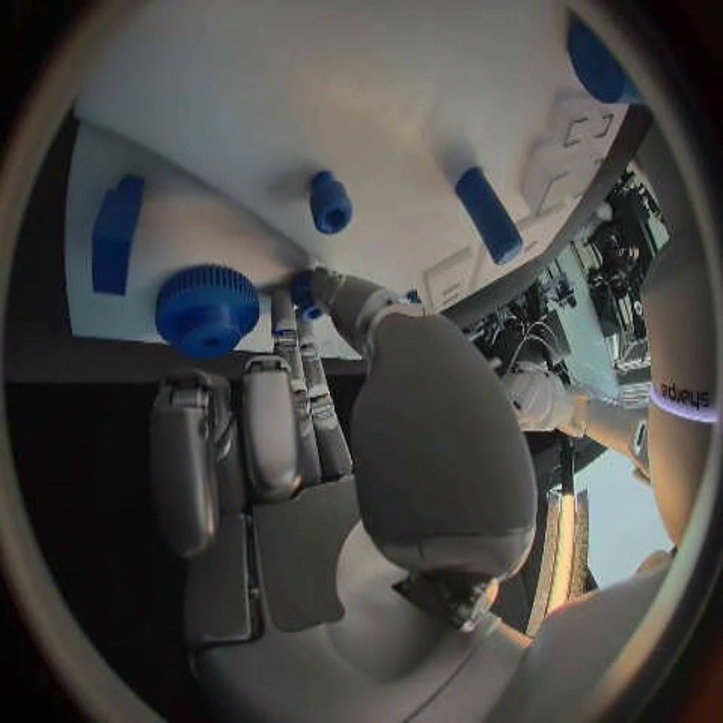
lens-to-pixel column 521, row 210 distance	4.8 inches.
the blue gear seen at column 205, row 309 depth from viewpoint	3.3 inches.
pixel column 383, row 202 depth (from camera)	3.3 inches.
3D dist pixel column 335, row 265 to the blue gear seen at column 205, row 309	3.0 inches.
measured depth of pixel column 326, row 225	2.5 inches.
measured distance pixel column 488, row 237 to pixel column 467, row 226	2.5 inches.
